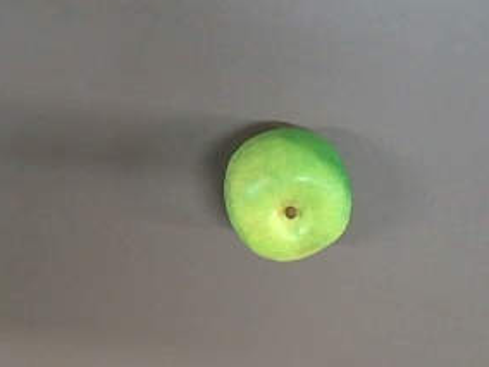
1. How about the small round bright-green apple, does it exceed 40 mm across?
Yes.
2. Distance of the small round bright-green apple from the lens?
Approximately 394 mm.
